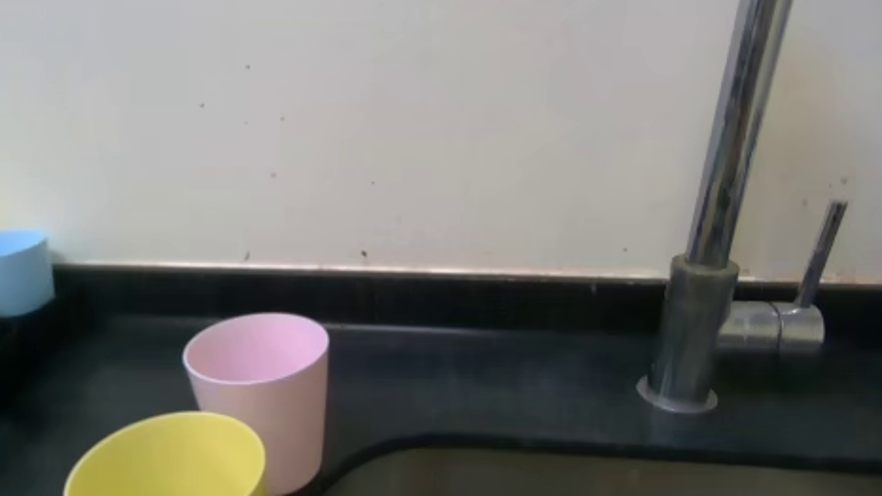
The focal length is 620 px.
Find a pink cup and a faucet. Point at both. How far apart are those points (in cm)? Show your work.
Pink cup: at (254, 360), depth ≈ 35.0 cm
Faucet: at (705, 322), depth ≈ 38.2 cm
Difference in the image plane ≈ 27.3 cm
Depth difference = 38.2 - 35.0 = 3.2 cm
Distance = sqrt(difference in the image plane^2 + depth difference^2) = sqrt(27.3^2 + 3.2^2) = 27.5 cm
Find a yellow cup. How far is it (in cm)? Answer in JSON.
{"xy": [167, 485], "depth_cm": 27.1}
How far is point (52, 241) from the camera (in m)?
0.546
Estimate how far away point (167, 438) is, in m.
0.266
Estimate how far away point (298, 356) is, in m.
0.350
